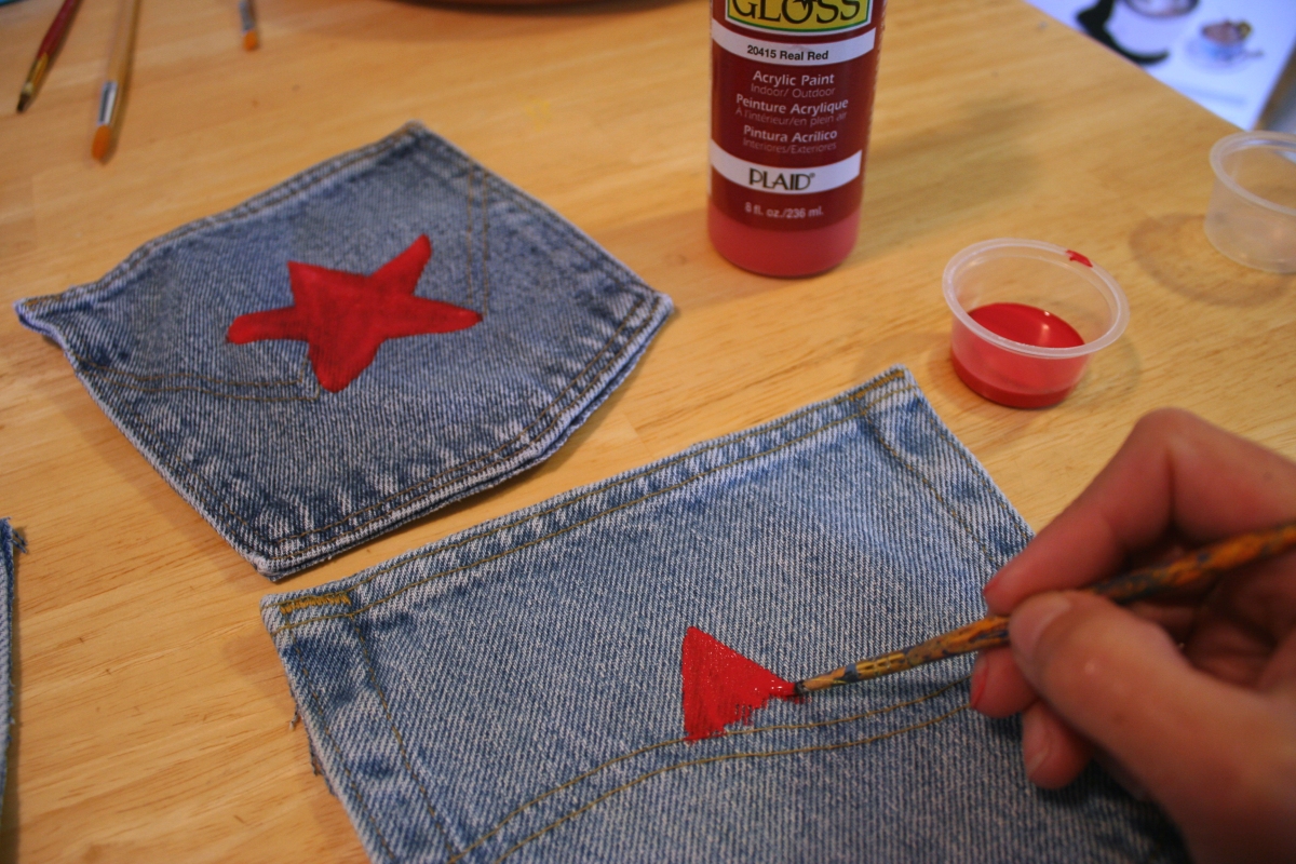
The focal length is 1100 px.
The plastic paint cup at pixel (x=1028, y=319) and the denim scrap at pixel (x=409, y=388) are 17.3 centimeters apart.
The camera depth at the plastic paint cup at pixel (x=1028, y=319) is 30.9 centimeters.
The estimated distance from pixel (x=46, y=441) to pixel (x=534, y=579) is 14.9 centimeters.
Of pixel (x=46, y=441) and pixel (x=534, y=579), the more remote from the camera is pixel (x=46, y=441).
The segment joining pixel (x=969, y=269) and pixel (x=771, y=352) has a length of 6.3 centimeters.
The picture puts the denim scrap at pixel (x=409, y=388) at a depth of 29.6 centimeters.
